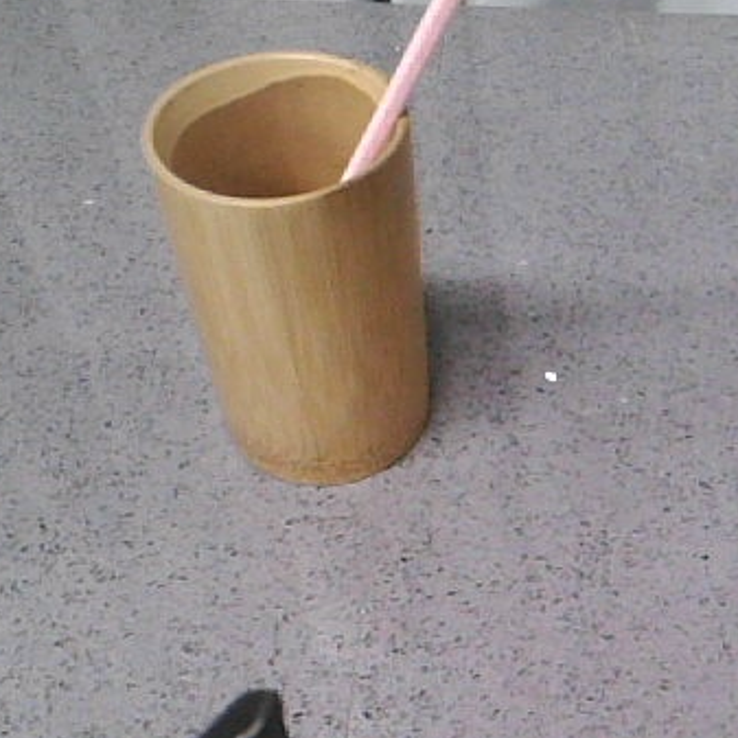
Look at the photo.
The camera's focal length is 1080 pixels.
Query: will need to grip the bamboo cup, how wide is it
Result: Looks like 2.9 in.
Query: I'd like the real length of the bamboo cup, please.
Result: close to 5.8 in
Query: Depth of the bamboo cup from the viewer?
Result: Maybe 12.5 in.
